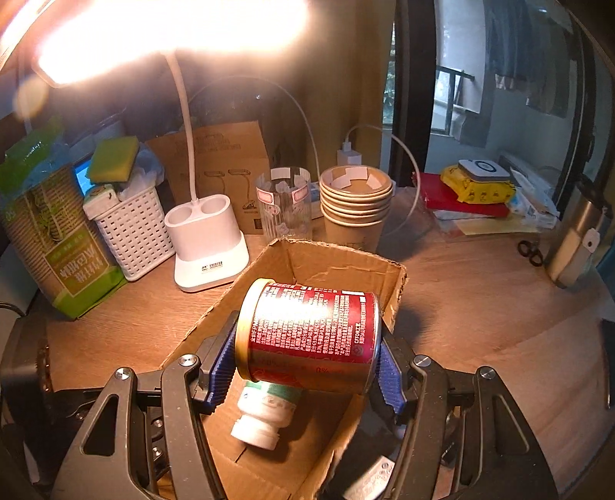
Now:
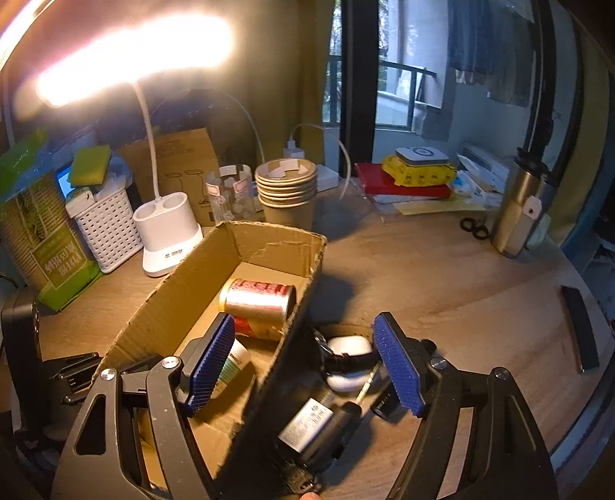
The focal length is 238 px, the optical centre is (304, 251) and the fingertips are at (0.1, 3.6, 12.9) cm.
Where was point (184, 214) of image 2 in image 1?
[226, 220]
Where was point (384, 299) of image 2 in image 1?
[451, 334]
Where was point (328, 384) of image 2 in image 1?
[395, 435]
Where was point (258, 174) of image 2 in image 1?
[323, 182]
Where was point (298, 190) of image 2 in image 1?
[370, 207]
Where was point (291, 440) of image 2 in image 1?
[357, 498]
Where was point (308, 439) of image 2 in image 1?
[374, 497]
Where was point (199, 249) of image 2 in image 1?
[249, 273]
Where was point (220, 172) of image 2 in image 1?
[271, 175]
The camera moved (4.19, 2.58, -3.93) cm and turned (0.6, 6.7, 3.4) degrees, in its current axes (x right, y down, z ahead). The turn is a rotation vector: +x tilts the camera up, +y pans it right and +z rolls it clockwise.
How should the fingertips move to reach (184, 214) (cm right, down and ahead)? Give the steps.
In image 1: (226, 220)
Lens distortion: too large to triangulate
Depth by eye ≈ 31.0 cm
Right of the camera ≈ -17.3 cm
Down from the camera ≈ -5.3 cm
Offset = (right, down, depth) − fingertips = (-17.3, -5.3, 31.0) − (0.1, 3.6, 12.9) = (-17.4, -8.9, 18.1) cm
Between the fingers? no
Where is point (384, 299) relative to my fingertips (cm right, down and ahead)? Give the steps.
In image 1: (451, 334)
Lens distortion: too large to triangulate
Depth by eye ≈ 26.0 cm
Right of the camera ≈ 9.3 cm
Down from the camera ≈ 5.6 cm
Offset = (right, down, depth) − fingertips = (9.3, 5.6, 26.0) − (0.1, 3.6, 12.9) = (9.2, 2.0, 13.1) cm
Between the fingers? no
